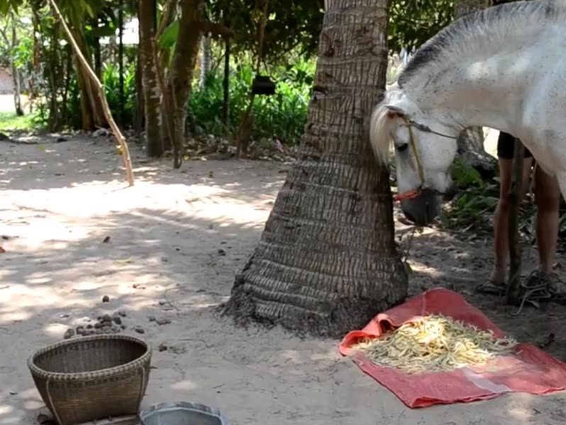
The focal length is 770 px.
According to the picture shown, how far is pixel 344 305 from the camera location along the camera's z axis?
3883 mm

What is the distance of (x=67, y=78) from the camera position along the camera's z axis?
47.9 ft

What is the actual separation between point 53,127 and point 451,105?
12266 mm

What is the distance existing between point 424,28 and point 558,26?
6666 millimetres

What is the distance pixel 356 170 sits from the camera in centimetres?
394

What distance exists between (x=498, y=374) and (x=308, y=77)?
1079cm

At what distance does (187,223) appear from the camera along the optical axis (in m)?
6.69

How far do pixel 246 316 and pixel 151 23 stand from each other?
6756mm

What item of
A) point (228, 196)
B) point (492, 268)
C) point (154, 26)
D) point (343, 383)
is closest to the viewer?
point (343, 383)

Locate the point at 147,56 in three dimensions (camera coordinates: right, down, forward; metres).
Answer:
(-1.77, -2.05, 10.19)

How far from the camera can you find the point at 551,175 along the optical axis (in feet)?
11.7

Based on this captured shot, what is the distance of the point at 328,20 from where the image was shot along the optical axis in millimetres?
3954

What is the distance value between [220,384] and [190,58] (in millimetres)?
7654

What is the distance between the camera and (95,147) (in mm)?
12207

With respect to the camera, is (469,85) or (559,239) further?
(559,239)

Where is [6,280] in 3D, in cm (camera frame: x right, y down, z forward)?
(-170, 42, 488)

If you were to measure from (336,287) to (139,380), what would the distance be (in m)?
1.25

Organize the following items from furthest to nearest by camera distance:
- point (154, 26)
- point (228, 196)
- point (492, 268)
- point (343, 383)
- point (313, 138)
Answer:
point (154, 26) → point (228, 196) → point (492, 268) → point (313, 138) → point (343, 383)

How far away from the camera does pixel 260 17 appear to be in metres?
10.8

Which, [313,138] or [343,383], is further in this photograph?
[313,138]

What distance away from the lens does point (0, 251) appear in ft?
18.1

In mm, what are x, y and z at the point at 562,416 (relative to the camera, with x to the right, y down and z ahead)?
(1139, 830, 3059)
